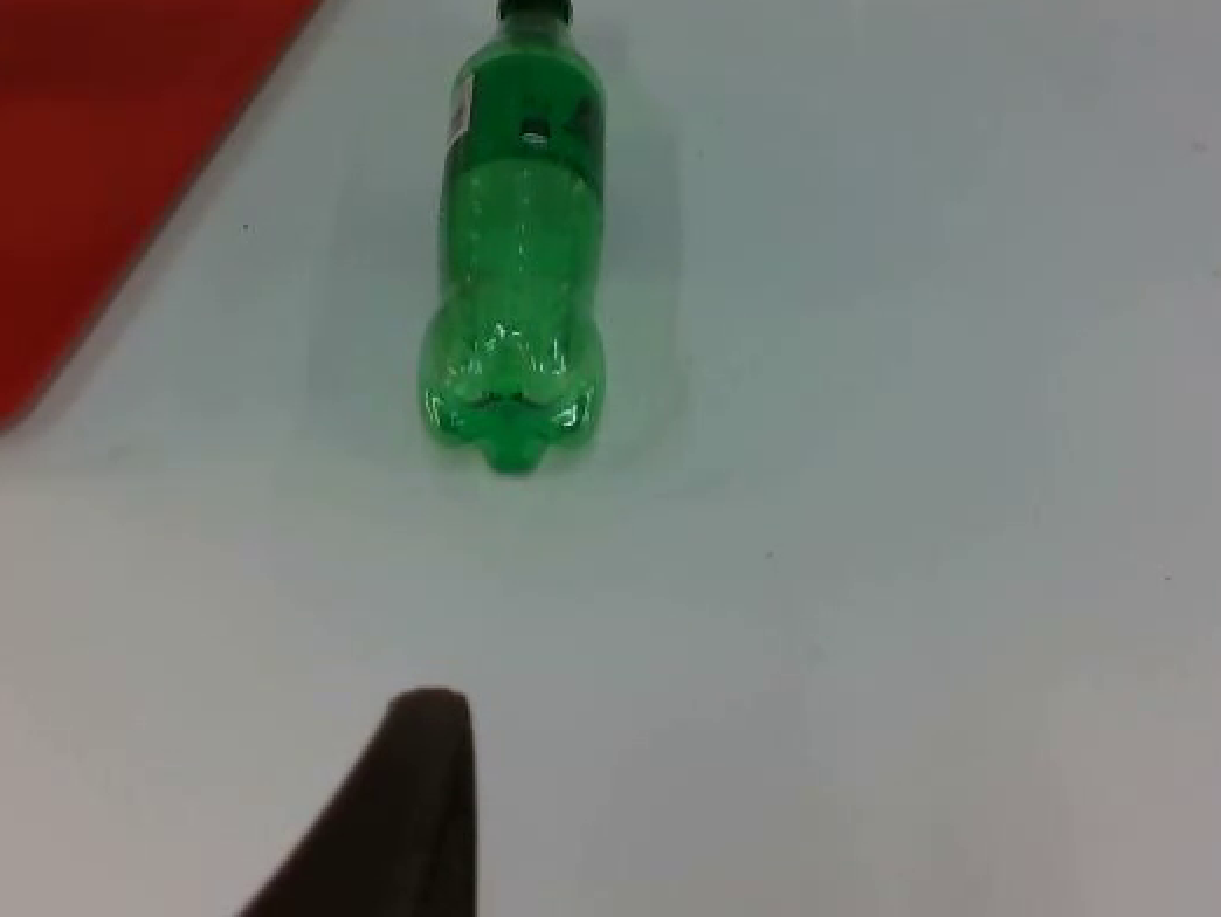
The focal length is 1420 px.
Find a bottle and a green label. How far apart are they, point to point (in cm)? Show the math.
Bottle: pixel (515, 356), depth ≈ 44.9 cm
Green label: pixel (525, 108), depth ≈ 51.3 cm
Gap across the image ≈ 9.1 cm
Depth gap = 51.3 - 44.9 = 6.4 cm
Straight-line distance = √(gap across the image² + depth gap²) = √(9.1² + 6.4²) = 11.1 cm
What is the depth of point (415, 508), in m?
0.473
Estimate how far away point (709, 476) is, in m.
0.481
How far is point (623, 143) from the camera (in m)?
0.592
